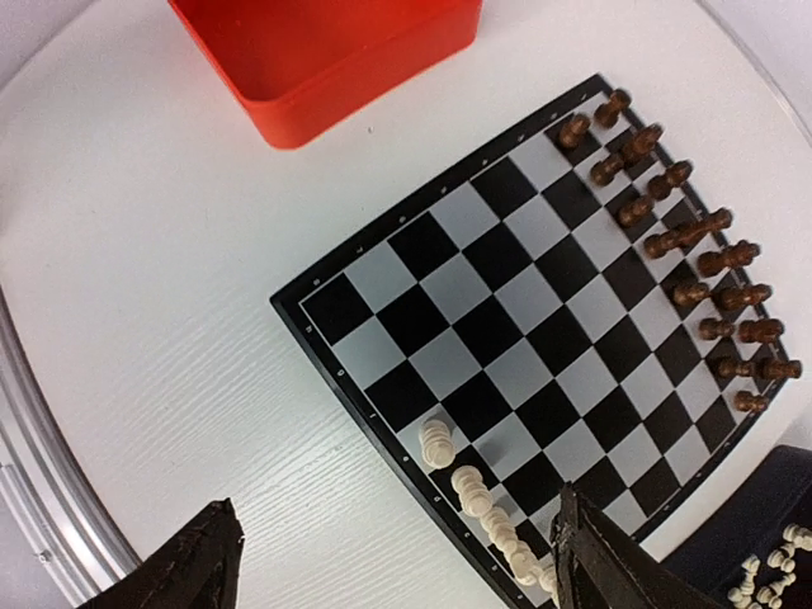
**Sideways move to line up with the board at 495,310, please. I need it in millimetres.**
It comes to 60 millimetres to the right.

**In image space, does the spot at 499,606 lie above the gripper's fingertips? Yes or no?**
No.

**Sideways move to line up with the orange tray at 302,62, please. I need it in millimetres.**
It comes to 66 millimetres to the left.

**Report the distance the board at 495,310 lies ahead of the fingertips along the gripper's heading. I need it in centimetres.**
That'd be 16.3 centimetres.

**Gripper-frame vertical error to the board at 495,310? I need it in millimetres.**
The gripper should go 27 millimetres down.

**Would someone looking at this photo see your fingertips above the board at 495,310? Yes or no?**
No.

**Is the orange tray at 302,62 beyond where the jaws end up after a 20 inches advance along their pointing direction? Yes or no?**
no

